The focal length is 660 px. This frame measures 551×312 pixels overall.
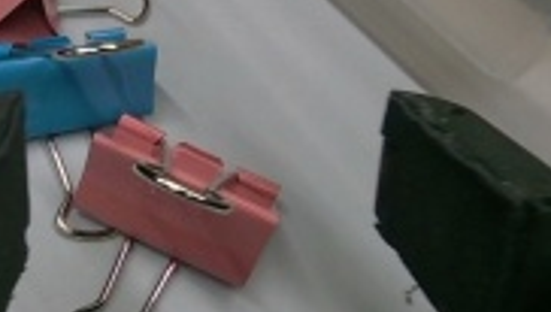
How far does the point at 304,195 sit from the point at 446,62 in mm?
74

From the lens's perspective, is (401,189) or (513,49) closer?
(401,189)

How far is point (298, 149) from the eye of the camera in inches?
6.92

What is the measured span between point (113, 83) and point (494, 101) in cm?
11.8

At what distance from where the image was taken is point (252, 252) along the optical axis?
0.460 ft

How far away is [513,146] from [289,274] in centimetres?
7.5

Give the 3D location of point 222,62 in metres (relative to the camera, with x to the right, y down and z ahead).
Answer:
(-0.015, -0.026, 0.185)

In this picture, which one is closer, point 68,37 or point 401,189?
point 401,189

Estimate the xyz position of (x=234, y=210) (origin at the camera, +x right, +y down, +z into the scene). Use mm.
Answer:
(-9, 11, 135)

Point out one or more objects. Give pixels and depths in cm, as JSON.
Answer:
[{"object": "blue clip", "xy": [62, 83], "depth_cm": 14.2}]

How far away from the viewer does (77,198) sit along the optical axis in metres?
0.141

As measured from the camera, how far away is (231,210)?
0.445 ft

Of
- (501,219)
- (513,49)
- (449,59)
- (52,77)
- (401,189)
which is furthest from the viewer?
(449,59)

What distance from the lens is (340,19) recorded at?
0.211m

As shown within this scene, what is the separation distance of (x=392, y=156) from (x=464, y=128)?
0.040ft

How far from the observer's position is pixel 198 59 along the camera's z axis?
0.601 ft

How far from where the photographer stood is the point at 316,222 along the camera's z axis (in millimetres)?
165

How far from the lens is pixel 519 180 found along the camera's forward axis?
3.19 inches
